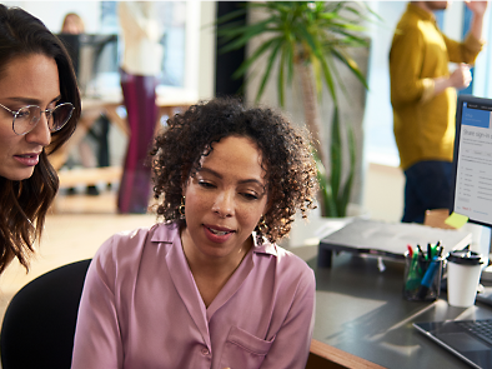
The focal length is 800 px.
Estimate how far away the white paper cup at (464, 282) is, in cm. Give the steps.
Endpoints: (466, 249), (460, 307)
True size ≈ 14.0 cm
Size in the image = √((466 − 460)² + (307 − 249)²) = 58 px
Distance = focal length × true size ÷ size in the image = 800 × 14.0 ÷ 58 = 193.1 cm
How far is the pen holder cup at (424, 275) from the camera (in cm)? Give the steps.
Endpoints: (417, 256), (417, 301)
True size ≈ 11.2 cm
Size in the image = 301 − 256 = 45 px
Distance = focal length × true size ÷ size in the image = 800 × 11.2 ÷ 45 = 199.1 cm
